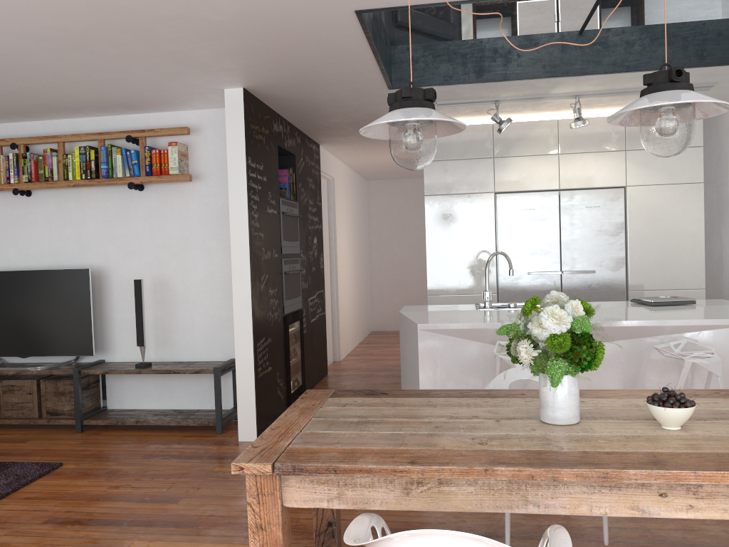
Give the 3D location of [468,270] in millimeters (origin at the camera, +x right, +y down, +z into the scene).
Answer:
(942, -29, 5743)

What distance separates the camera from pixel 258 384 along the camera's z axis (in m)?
4.57

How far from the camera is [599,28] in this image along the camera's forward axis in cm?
434

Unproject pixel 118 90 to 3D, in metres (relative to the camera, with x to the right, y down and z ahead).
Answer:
(-1.71, -1.27, 4.40)

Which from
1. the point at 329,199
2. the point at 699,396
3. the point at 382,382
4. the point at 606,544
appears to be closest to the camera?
the point at 699,396

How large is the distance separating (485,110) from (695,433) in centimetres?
396

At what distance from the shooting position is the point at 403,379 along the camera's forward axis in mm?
4364

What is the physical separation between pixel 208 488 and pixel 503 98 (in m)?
3.54

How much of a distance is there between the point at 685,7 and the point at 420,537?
3940mm

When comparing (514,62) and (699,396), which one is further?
(514,62)

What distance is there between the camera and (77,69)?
3.88 meters

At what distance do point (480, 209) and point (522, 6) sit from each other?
2.10 m

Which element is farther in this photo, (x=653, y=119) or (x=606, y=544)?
(x=606, y=544)

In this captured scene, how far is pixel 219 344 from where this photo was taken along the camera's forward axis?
201 inches

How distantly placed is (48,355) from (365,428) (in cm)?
393

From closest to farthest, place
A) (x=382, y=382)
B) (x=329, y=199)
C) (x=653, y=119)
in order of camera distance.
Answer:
(x=653, y=119), (x=382, y=382), (x=329, y=199)

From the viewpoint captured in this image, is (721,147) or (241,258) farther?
(721,147)

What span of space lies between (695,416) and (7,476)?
3.82 metres

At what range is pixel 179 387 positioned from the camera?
16.9ft

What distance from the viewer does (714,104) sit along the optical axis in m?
2.04

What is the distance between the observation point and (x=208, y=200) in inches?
199

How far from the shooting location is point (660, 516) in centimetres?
170

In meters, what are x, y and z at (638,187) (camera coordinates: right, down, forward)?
(2.39, -0.75, 5.50)
